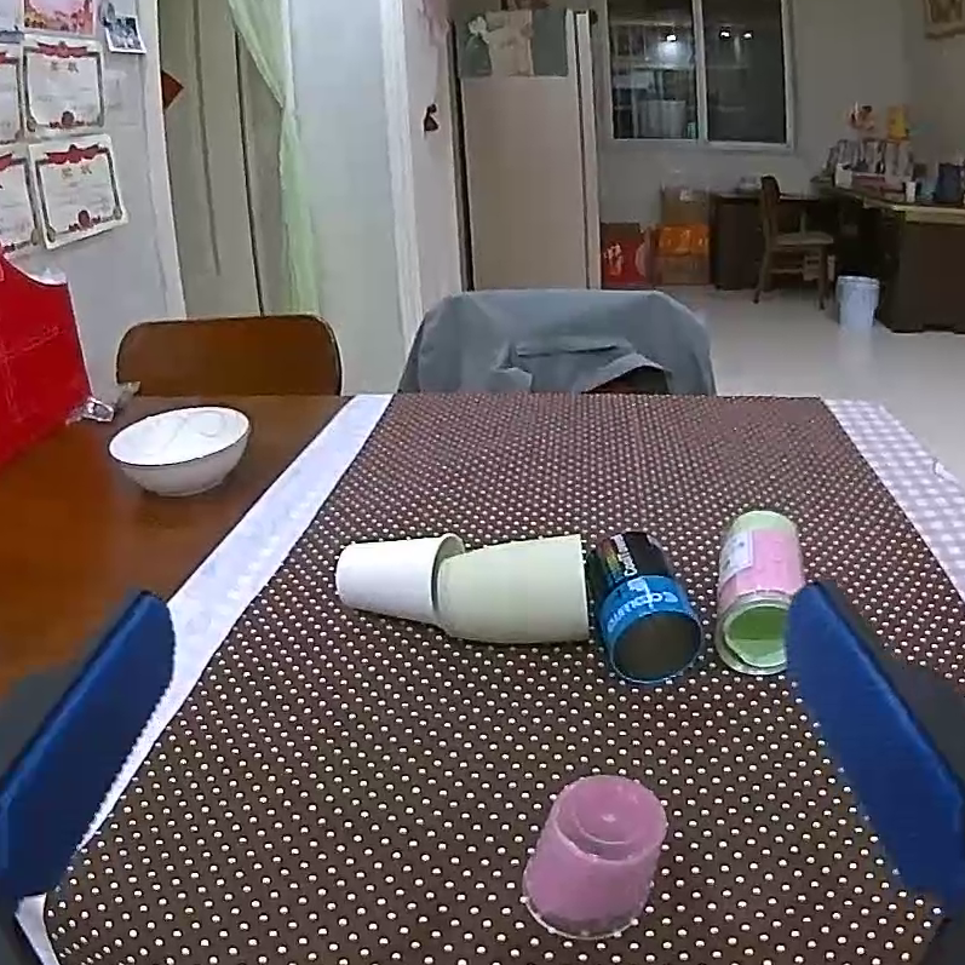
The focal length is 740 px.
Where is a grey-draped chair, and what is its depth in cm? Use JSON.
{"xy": [556, 346], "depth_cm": 124.0}
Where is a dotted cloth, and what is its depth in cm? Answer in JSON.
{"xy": [471, 467], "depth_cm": 83.3}
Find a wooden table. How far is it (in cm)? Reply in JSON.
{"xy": [47, 528], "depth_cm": 71.4}
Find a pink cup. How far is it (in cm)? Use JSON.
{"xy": [595, 857], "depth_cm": 27.9}
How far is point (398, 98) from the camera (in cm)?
250.1
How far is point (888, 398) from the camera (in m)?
2.752
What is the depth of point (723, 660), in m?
0.483
